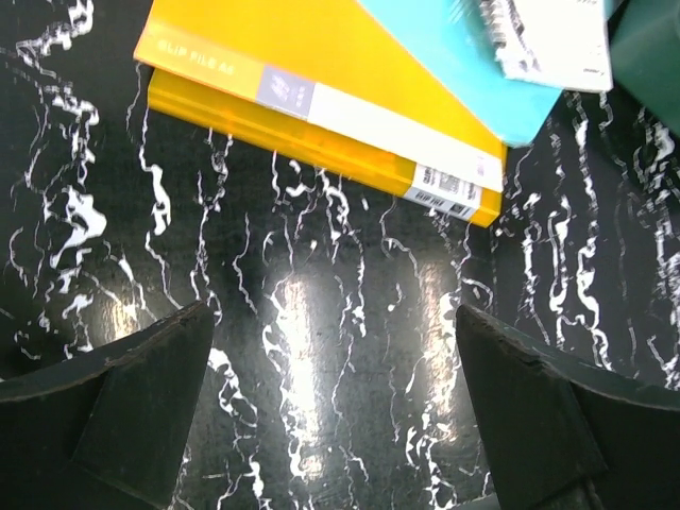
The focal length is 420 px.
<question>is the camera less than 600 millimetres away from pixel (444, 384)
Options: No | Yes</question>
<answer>Yes</answer>
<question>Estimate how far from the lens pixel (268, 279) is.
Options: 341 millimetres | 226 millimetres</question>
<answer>341 millimetres</answer>
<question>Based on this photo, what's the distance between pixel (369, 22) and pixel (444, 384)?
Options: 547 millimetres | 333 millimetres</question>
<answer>333 millimetres</answer>
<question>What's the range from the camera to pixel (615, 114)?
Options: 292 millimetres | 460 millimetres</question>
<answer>460 millimetres</answer>
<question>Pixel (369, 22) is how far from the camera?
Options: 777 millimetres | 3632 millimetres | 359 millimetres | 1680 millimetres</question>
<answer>359 millimetres</answer>
